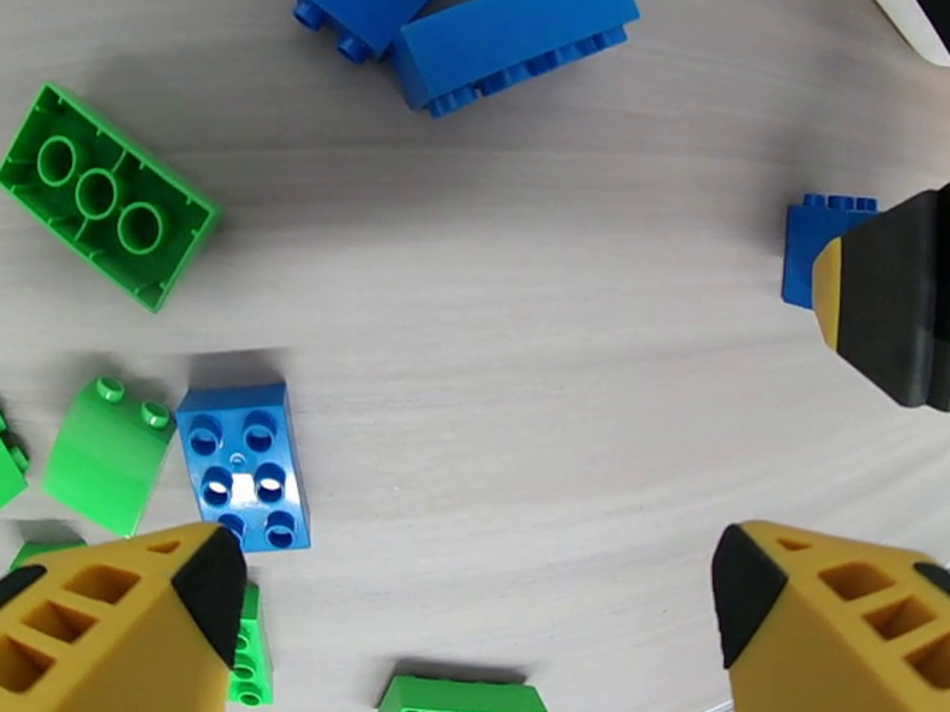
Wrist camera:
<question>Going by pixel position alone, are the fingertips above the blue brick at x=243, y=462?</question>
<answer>no</answer>
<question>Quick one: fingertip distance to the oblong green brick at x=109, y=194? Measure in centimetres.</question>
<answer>13 cm</answer>
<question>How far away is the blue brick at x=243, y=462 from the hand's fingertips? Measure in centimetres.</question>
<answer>8 cm</answer>
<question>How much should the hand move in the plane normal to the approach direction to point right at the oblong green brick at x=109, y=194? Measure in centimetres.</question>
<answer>10 cm left, 4 cm up</answer>
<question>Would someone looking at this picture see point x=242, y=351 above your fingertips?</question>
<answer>yes</answer>
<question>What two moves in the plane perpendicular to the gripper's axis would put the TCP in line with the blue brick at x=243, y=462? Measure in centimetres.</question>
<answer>6 cm left, 3 cm down</answer>
